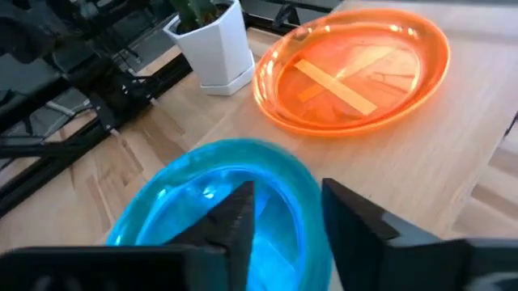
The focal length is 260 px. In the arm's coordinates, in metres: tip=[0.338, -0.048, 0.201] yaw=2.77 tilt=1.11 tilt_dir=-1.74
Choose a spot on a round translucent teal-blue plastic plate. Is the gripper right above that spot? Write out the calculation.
Round translucent teal-blue plastic plate: pixel (290, 259)
Going straight down, the gripper lands at: (317, 233)
Error right in the image ≈ -0.020 m
Error up in the image ≈ -0.008 m
Image right, in the arm's axes = (cos(yaw), sin(yaw)) = (cos(2.77), sin(2.77)) = (-0.932, 0.363)
Image up, in the arm's axes = (-sin(yaw), cos(yaw)) = (-0.363, -0.932)
Move = error right × image right + error up × image up = -0.020 × (-0.932, 0.363) + (-0.008) × (-0.363, -0.932) = (0.022, 0.000) m
New position = tip + move = (0.338, -0.048) + (0.022, 0.000) = (0.360, -0.048) m
Length of the move = √(0.022² + 0.000²) = 0.022 m
Lined up (within 0.02 m)? 0.022 ≥ 0.02, so no
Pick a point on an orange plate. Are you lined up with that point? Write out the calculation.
Orange plate: pixel (351, 71)
Going straight down, the gripper lands at: (317, 233)
Error right in the image ≈ 0.045 m
Error up in the image ≈ 0.142 m
Image right, in the arm's axes = (cos(yaw), sin(yaw)) = (cos(2.77), sin(2.77)) = (-0.932, 0.363)
Image up, in the arm's axes = (-sin(yaw), cos(yaw)) = (-0.363, -0.932)
Move = error right × image right + error up × image up = 0.045 × (-0.932, 0.363) + 0.142 × (-0.363, -0.932) = (-0.093, -0.116) m
New position = tip + move = (0.338, -0.048) + (-0.093, -0.116) = (0.245, -0.164) m
Length of the move = √((-0.093)² + (-0.116)²) = 0.149 m
Lined up (within 0.02 m)? 0.149 ≥ 0.02, so no
